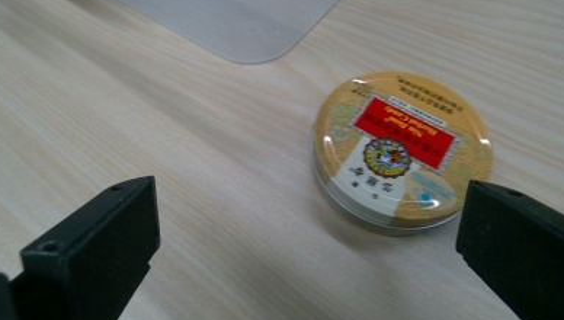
1. Estimate depth: the round tin at (400, 152). Give it in inches. Tell me briefly.
The depth of the round tin at (400, 152) is 4.9 in.
2. How far is the surface at (83, 50) from me, looking through this camera in inches? Answer in a sentence.
In this image, the depth of the surface at (83, 50) is roughly 7.4 in.
3. Between the surface at (490, 277) and the surface at (550, 157), which is nearer the lens? Answer in a sentence.
Depth-wise, of the surface at (550, 157) and the surface at (490, 277), the nearer is the surface at (490, 277).
4. Distance of the round tin at (400, 152) relative to the surface at (407, 213) in inches? Answer in a sentence.
Measured in 3D, the distance from the surface at (407, 213) to the round tin at (400, 152) is 1.0 in.
